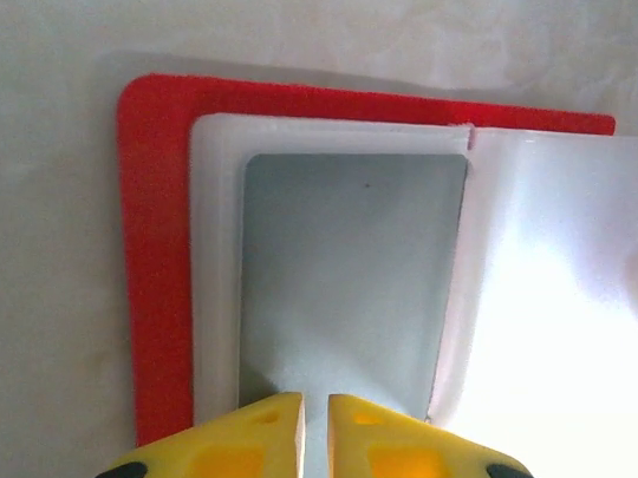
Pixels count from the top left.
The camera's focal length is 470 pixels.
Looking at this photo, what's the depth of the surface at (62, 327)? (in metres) About 0.073 metres.
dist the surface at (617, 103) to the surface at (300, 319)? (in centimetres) 14.4 centimetres or so.
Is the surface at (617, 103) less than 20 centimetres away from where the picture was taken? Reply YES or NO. YES
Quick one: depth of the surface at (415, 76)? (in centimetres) Depth: 10.4 centimetres.
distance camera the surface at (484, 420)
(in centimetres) Depth: 14.6 centimetres.
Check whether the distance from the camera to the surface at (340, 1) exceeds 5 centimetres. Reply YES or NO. YES
